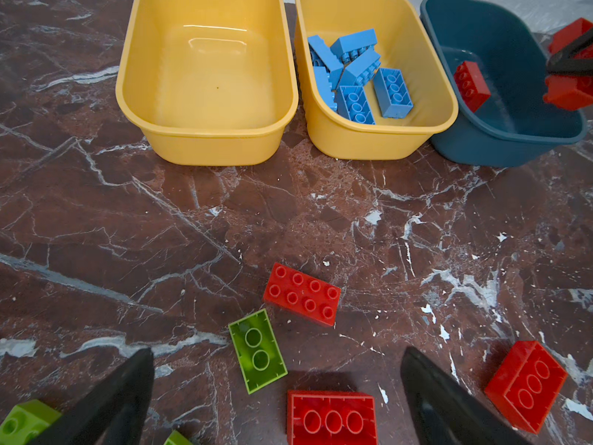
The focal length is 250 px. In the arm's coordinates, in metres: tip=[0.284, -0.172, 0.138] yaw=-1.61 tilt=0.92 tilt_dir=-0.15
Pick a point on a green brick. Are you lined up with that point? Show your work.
Green brick: pixel (261, 363)
Going straight down, the gripper lands at: (253, 358)
Error right in the image ≈ 0.006 m
Error up in the image ≈ -0.004 m
Image right, in the arm's axes = (cos(yaw), sin(yaw)) = (cos(-1.61), sin(-1.61)) = (-0.039, -0.999)
Image up, in the arm's axes = (-sin(yaw), cos(yaw)) = (0.999, -0.039)
Move = error right · image right + error up · image up = 0.006 · (-0.039, -0.999) + (-0.004) · (0.999, -0.039) = (-0.004, -0.006) m
Goal = tip + move = (0.284, -0.172) + (-0.004, -0.006) = (0.280, -0.178) m
Distance to move = √((-0.004)² + (-0.006)²) = 0.007 m
Lined up (within 0.02 m)? 0.007 < 0.02, so yes
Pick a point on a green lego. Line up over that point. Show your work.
Green lego: pixel (29, 418)
Going straight down, the gripper lands at: (253, 358)
Error right in the image ≈ -0.145 m
Error up in the image ≈ -0.032 m
Image right, in the arm's axes = (cos(yaw), sin(yaw)) = (cos(-1.61), sin(-1.61)) = (-0.039, -0.999)
Image up, in the arm's axes = (-sin(yaw), cos(yaw)) = (0.999, -0.039)
Move = error right · image right + error up · image up = -0.145 · (-0.039, -0.999) + (-0.032) · (0.999, -0.039) = (-0.026, 0.146) m
Goal = tip + move = (0.284, -0.172) + (-0.026, 0.146) = (0.258, -0.026) m
Distance to move = √((-0.026)² + 0.146²) = 0.148 m
Lined up before moving (within 0.02 m)? 0.148 ≥ 0.02, so no
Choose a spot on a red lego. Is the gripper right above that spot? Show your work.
Red lego: pixel (523, 388)
Going straight down, the gripper lands at: (253, 358)
Error right in the image ≈ 0.230 m
Error up in the image ≈ -0.024 m
Image right, in the arm's axes = (cos(yaw), sin(yaw)) = (cos(-1.61), sin(-1.61)) = (-0.039, -0.999)
Image up, in the arm's axes = (-sin(yaw), cos(yaw)) = (0.999, -0.039)
Move = error right · image right + error up · image up = 0.230 · (-0.039, -0.999) + (-0.024) · (0.999, -0.039) = (-0.033, -0.229) m
Goal = tip + move = (0.284, -0.172) + (-0.033, -0.229) = (0.251, -0.401) m
Distance to move = √((-0.033)² + (-0.229)²) = 0.231 m
Lined up (within 0.02 m)? 0.231 ≥ 0.02, so no
